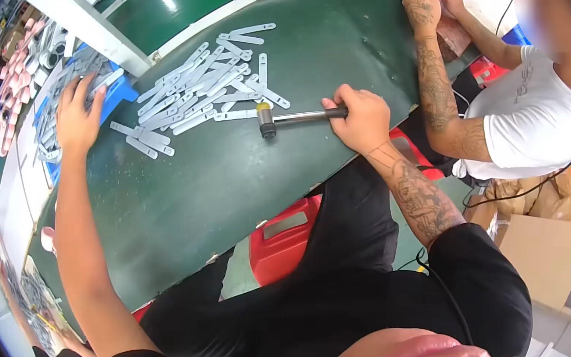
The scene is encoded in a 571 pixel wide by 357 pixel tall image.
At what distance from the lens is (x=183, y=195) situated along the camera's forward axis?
1.297 ft

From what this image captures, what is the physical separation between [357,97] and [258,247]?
21.72 inches

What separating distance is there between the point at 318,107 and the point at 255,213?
0.748ft

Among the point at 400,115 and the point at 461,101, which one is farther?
the point at 461,101

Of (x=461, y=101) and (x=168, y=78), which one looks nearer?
(x=168, y=78)

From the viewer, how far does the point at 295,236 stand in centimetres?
67.7

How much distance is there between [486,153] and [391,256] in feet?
1.100

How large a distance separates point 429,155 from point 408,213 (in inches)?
16.01

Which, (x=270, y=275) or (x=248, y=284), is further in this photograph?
(x=248, y=284)

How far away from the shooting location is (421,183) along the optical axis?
0.335 meters

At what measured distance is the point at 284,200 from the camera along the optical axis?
402 mm

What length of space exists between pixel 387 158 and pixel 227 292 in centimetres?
114.6

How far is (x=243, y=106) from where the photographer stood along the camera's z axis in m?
0.395

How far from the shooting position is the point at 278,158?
40.2 centimetres

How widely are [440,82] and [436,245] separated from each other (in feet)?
1.028

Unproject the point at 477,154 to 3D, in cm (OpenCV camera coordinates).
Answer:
(36.4, -4.2, 31.3)

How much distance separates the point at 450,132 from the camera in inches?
13.85

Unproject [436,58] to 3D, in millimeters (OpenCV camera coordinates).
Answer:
(297, -241, 329)

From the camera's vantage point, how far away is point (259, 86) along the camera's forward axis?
39.0cm

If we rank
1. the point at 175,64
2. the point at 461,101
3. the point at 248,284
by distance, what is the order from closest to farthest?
the point at 175,64, the point at 461,101, the point at 248,284

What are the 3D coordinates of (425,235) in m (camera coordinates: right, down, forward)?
(0.249, 0.105, 0.340)

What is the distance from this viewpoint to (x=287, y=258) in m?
0.596

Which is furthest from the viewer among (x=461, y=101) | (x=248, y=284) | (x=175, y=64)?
(x=248, y=284)
